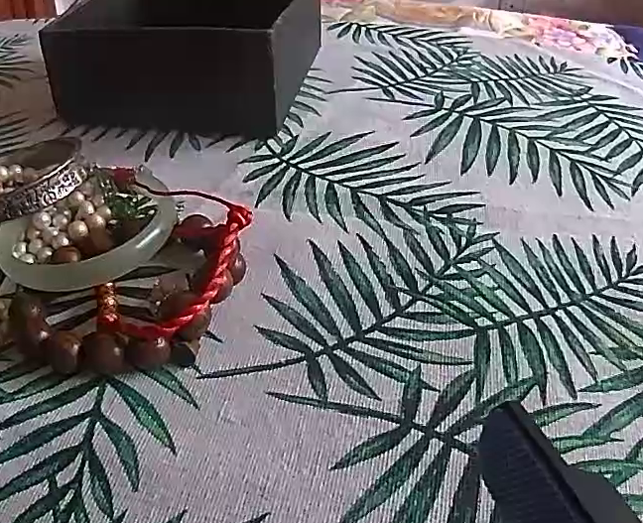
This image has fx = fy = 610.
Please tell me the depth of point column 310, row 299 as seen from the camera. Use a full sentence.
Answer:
In this image, the depth of point column 310, row 299 is roughly 216 mm.
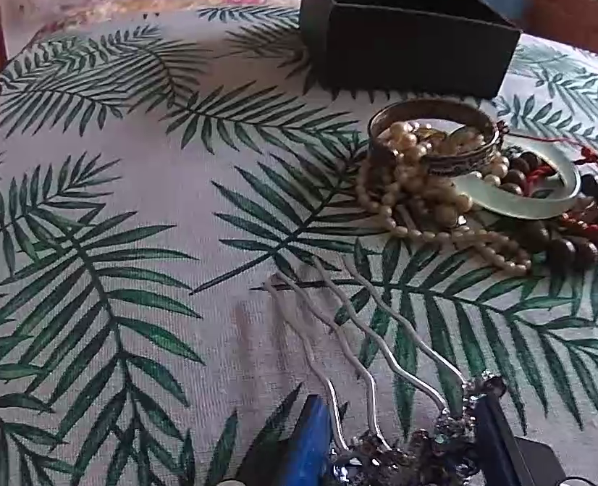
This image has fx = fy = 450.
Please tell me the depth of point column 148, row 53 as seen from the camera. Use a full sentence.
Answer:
In this image, the depth of point column 148, row 53 is roughly 308 mm.
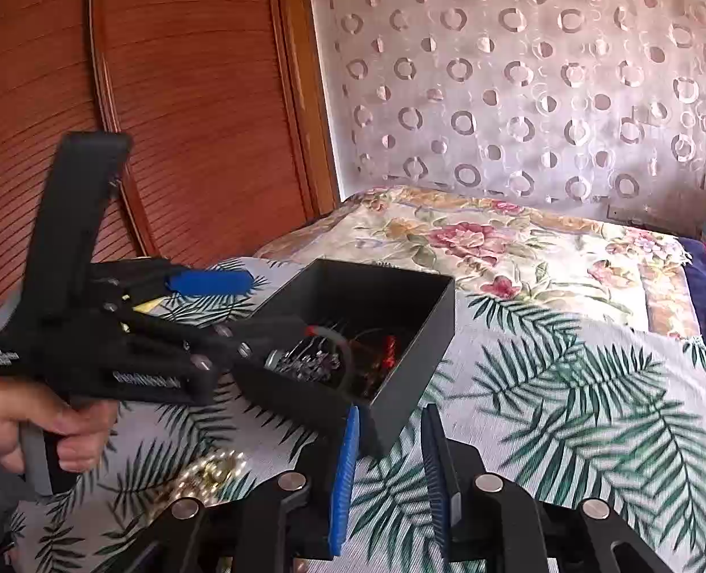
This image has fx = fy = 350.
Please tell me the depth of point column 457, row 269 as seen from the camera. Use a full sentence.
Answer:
In this image, the depth of point column 457, row 269 is roughly 912 mm.
